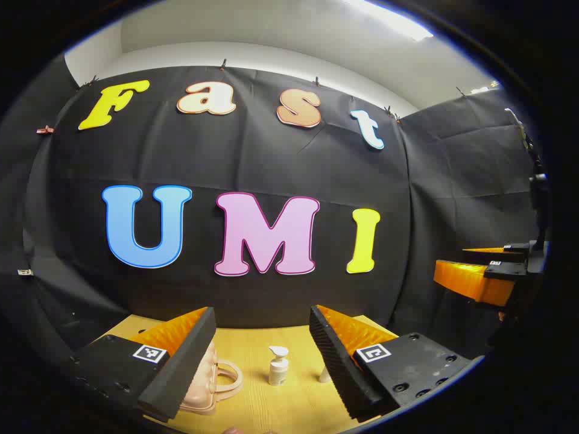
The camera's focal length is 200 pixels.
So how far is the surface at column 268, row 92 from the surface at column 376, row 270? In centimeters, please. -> Just about 102.2 cm.
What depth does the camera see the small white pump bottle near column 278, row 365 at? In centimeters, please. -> 32.4 cm, roughly.
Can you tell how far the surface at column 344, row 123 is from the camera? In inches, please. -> Close to 32.0 in.
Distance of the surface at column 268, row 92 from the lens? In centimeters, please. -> Looks like 70.5 cm.
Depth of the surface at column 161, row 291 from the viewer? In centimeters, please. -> Depth: 53.4 cm.
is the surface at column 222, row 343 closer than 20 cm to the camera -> no
